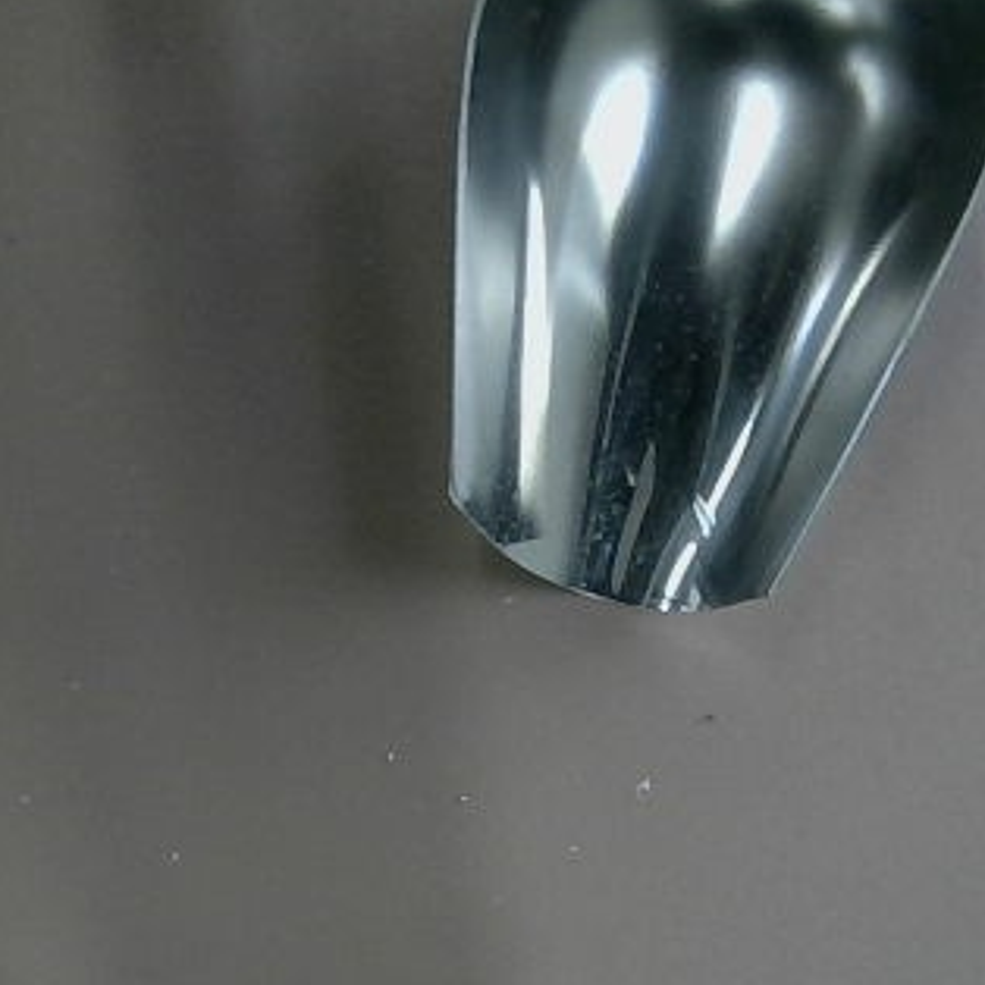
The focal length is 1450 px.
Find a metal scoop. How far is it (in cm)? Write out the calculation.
Position in the image: (719, 261)
Edge pixels: (452, 281), (928, 288)
Size in the image = sqrt((928 - 452)^2 + (288 - 281)^2) = 476 px
Physical size: about 9.1 cm
Depth = focal length * physical size / size in the image = 1450 * 9.1 / 476 = 27.7 cm
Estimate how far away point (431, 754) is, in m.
0.319
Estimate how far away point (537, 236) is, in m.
0.279
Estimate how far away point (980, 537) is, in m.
0.306
